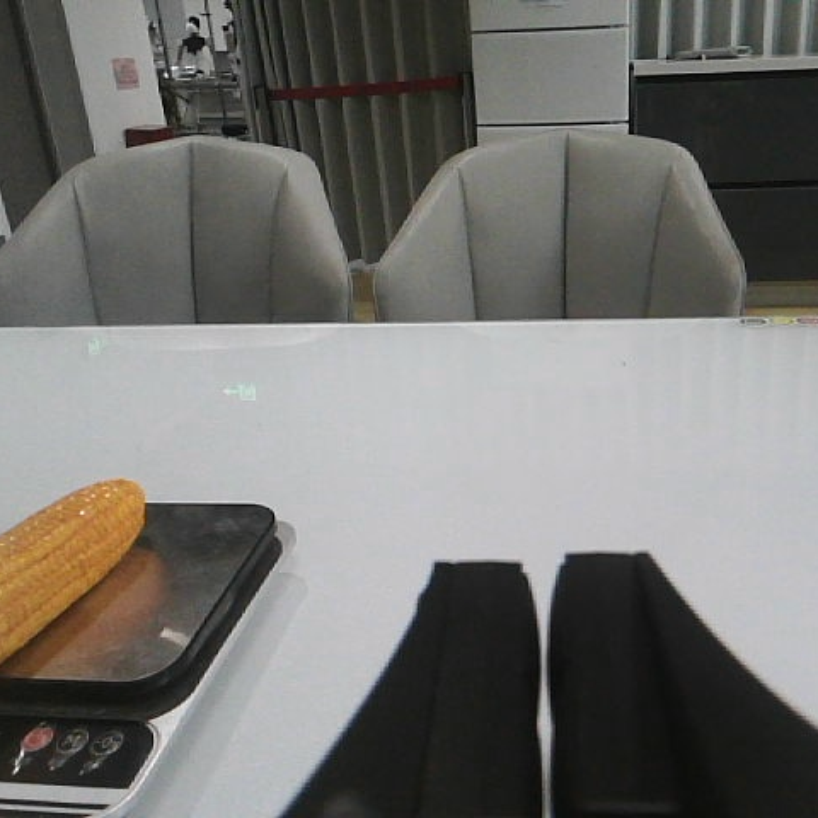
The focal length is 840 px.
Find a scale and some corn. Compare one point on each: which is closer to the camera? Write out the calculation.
Scale: at (87, 706), depth ≈ 34.5 cm
Corn: at (60, 553), depth ≈ 38.0 cm
Comparison: 34.5 < 38.0
Closer to the camera: scale
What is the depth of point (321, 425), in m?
0.664
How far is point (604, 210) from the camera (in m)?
1.140
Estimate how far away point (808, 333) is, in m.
0.821
